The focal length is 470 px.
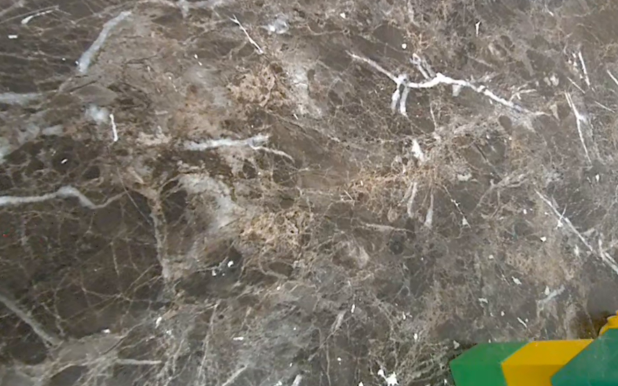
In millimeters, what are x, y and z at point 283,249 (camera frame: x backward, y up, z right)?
(-248, -27, -13)

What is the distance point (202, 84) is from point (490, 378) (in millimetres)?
216

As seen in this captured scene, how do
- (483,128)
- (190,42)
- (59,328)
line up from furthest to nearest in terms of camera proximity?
(483,128) > (190,42) > (59,328)

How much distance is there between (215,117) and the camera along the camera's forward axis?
9.69 inches

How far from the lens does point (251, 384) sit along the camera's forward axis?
0.22 meters

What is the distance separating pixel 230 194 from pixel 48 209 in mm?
79

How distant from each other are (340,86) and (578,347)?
0.622ft

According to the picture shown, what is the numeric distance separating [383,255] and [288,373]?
86 millimetres

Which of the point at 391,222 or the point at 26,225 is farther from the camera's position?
the point at 391,222

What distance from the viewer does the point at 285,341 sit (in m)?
0.24

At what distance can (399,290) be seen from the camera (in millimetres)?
280

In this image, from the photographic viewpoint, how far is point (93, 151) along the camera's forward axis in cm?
21.2

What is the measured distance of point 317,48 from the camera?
29.4 cm

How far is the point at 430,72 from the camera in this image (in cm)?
34.8

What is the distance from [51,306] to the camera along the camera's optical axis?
0.19 metres

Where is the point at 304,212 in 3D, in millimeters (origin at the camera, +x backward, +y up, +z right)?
(-260, -10, -2)

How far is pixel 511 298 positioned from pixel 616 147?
258mm

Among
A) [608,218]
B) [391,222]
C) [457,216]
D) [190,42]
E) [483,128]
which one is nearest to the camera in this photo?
[190,42]

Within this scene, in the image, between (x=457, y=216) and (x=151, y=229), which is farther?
(x=457, y=216)

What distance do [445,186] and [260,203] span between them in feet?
0.47

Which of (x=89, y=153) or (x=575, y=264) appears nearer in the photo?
(x=89, y=153)

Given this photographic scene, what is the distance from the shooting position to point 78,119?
8.34 inches

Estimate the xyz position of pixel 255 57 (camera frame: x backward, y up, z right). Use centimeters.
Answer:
(-26.8, 7.3, -3.0)
